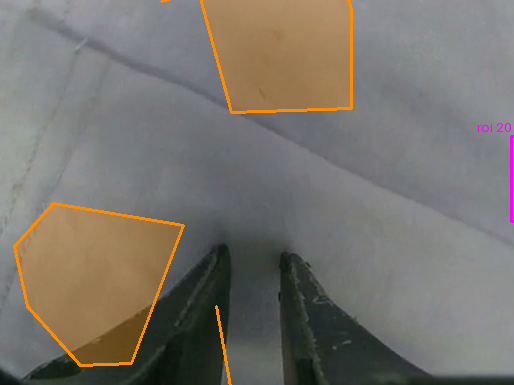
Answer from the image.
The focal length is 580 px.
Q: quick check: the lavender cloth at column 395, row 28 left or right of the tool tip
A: Right.
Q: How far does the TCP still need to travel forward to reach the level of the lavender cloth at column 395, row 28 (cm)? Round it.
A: 4 cm.
